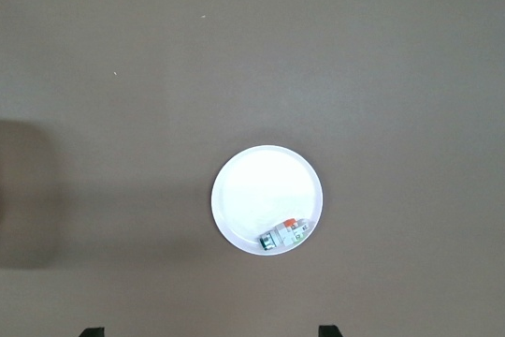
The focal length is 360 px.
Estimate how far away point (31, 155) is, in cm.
60.4
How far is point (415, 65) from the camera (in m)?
0.577
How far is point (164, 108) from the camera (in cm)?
59.1
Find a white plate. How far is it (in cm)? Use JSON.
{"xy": [267, 185], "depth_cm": 60.6}
